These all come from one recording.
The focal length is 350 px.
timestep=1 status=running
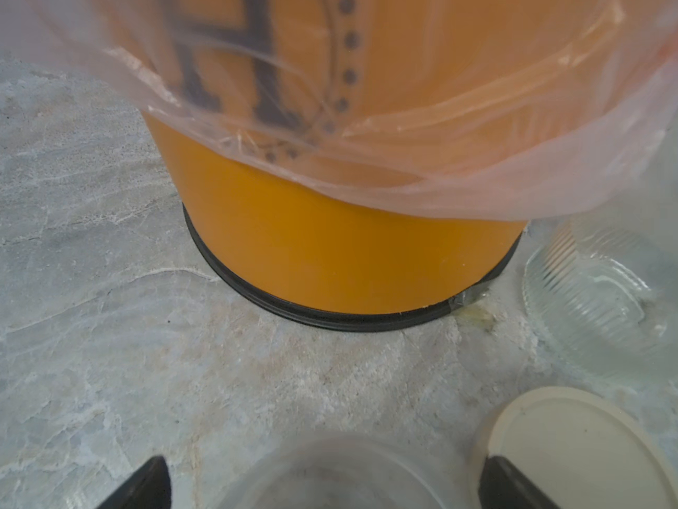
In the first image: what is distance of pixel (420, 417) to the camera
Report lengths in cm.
16.8 cm
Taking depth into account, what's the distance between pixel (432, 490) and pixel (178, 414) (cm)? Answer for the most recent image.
12.4 cm
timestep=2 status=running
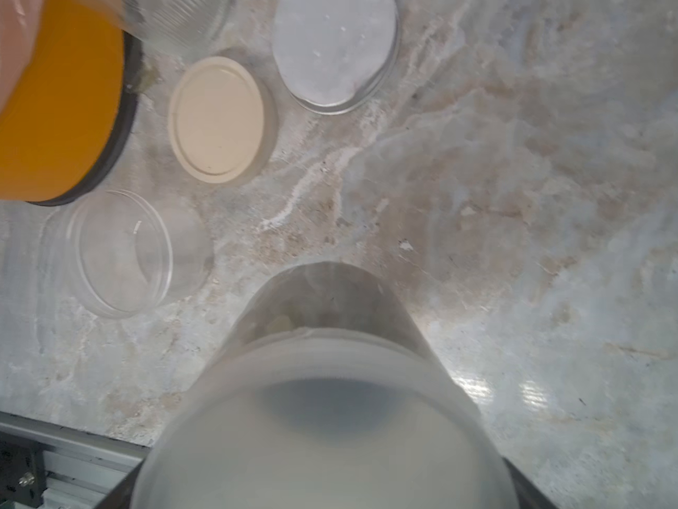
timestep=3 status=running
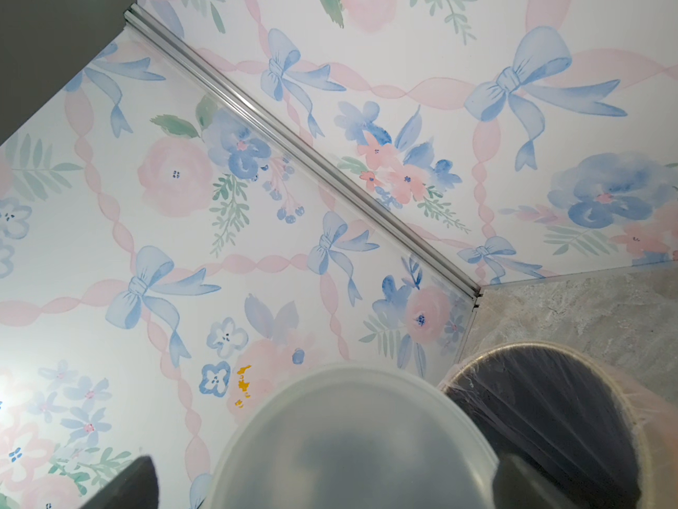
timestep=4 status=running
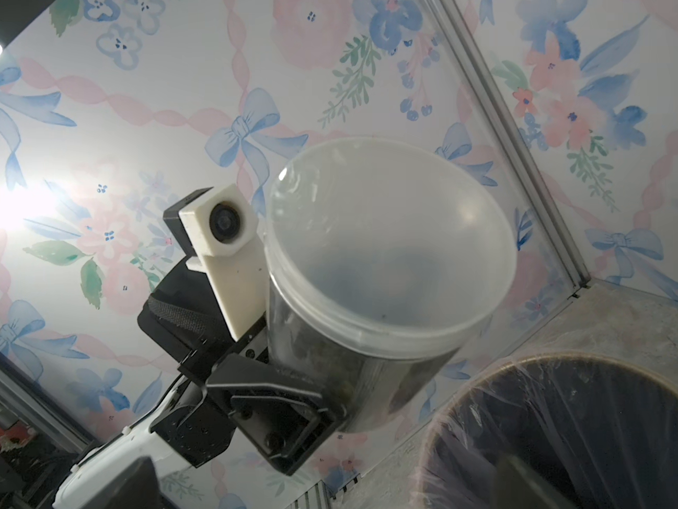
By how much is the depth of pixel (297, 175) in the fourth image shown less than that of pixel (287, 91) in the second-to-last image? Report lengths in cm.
56.6 cm
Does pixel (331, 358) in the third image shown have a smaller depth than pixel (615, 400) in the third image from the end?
no
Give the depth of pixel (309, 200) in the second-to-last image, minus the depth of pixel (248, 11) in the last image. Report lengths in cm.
20.2 cm
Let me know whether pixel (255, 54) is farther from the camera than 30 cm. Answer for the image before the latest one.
yes
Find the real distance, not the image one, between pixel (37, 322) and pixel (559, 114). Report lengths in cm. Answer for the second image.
47.8 cm
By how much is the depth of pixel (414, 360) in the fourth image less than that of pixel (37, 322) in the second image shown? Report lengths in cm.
23.9 cm
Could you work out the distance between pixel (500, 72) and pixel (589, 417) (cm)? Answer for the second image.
20.2 cm
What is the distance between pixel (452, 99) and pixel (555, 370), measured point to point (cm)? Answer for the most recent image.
52.4 cm
